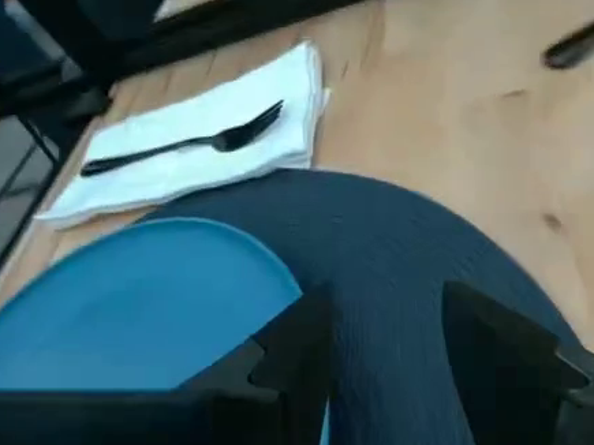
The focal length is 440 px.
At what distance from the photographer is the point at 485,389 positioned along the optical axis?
0.077 metres

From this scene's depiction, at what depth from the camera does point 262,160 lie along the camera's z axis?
297 mm

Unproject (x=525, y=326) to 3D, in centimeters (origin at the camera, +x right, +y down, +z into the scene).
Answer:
(4.0, 1.8, 7.4)

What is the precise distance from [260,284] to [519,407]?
177 millimetres

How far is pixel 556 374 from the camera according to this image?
58 mm

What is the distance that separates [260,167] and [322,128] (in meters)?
0.053

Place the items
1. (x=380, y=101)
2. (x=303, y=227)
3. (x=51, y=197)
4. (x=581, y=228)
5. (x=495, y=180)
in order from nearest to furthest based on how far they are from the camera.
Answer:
(x=581, y=228) → (x=495, y=180) → (x=303, y=227) → (x=380, y=101) → (x=51, y=197)

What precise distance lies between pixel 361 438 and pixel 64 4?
48.7 centimetres

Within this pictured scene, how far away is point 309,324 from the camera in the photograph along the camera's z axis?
0.079m

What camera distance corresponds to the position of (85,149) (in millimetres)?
445

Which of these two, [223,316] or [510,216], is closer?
[510,216]

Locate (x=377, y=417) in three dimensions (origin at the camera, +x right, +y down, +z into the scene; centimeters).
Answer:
(3.3, 8.0, 17.9)

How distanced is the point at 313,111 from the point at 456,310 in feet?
0.796

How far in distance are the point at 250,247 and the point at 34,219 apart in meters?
0.260

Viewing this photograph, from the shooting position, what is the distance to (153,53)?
1.597ft

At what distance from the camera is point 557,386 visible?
5.5 cm

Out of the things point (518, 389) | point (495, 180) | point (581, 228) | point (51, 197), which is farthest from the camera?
point (51, 197)

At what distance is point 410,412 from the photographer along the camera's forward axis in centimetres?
17.4

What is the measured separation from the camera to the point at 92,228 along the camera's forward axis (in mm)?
358

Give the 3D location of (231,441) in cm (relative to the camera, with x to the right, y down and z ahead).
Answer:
(-0.6, 1.9, 3.9)

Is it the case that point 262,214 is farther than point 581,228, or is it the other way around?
point 262,214

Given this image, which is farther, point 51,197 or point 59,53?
point 59,53

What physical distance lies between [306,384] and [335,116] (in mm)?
264
